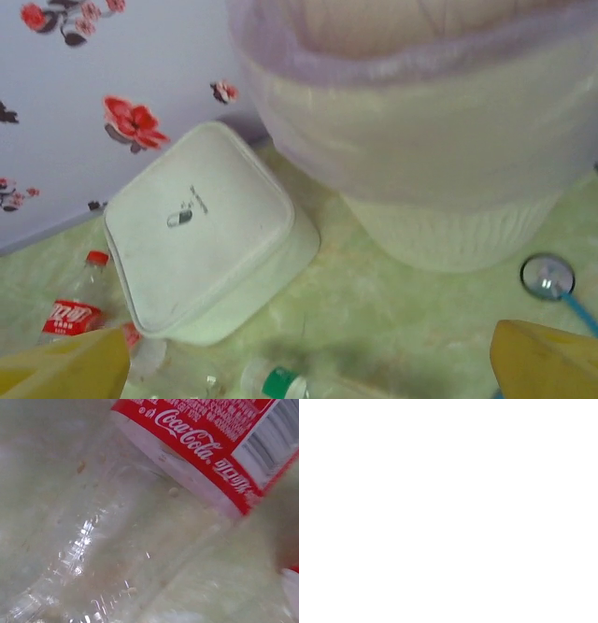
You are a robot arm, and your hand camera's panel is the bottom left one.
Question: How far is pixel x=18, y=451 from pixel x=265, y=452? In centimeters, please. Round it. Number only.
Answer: 11

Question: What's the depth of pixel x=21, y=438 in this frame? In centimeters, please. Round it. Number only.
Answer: 14

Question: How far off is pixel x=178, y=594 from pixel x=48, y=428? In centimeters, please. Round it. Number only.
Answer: 10

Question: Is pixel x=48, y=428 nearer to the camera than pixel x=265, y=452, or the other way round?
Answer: pixel x=265, y=452

